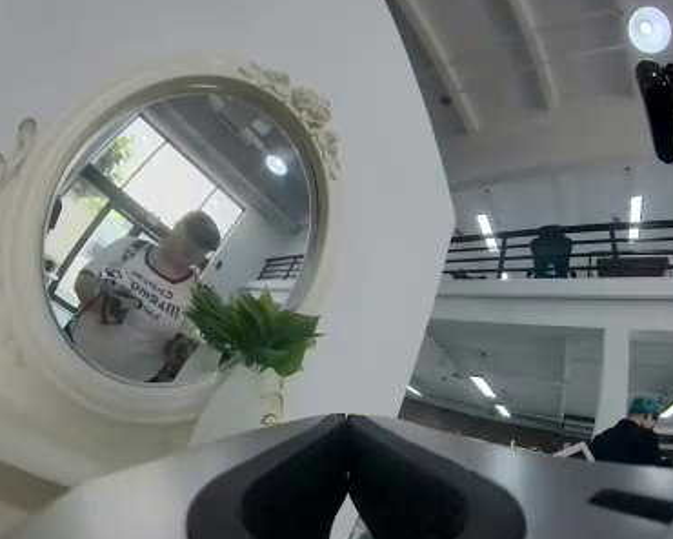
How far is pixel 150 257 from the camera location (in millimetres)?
406

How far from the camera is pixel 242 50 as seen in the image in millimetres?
449

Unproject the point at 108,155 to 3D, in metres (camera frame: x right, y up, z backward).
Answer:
(-0.358, 0.181, -0.347)

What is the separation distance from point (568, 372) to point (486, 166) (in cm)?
333.1

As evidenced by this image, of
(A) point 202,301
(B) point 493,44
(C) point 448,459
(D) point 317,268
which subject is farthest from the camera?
(B) point 493,44

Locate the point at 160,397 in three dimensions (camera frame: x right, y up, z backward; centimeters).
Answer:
(-27.7, -19.8, -36.6)

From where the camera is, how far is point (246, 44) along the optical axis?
0.454m

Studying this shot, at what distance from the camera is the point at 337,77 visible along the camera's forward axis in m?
0.643

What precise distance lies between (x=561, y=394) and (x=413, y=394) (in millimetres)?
3029

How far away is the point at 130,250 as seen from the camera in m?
0.382

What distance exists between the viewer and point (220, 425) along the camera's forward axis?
35.9cm

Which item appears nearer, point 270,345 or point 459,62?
point 270,345

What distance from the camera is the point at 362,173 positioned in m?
0.704

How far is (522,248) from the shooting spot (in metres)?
3.058

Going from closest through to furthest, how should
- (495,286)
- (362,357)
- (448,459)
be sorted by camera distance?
(448,459), (362,357), (495,286)

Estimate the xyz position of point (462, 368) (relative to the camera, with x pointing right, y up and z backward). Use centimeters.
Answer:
(209.3, -164.0, -413.1)

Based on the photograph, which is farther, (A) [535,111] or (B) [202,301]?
(A) [535,111]

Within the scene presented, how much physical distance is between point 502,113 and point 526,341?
377.2 cm

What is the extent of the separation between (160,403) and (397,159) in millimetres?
877

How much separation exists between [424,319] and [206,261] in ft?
2.596

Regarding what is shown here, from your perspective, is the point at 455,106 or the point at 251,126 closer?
the point at 251,126

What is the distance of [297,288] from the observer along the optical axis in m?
0.572

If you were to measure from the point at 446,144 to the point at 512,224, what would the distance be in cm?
198.7
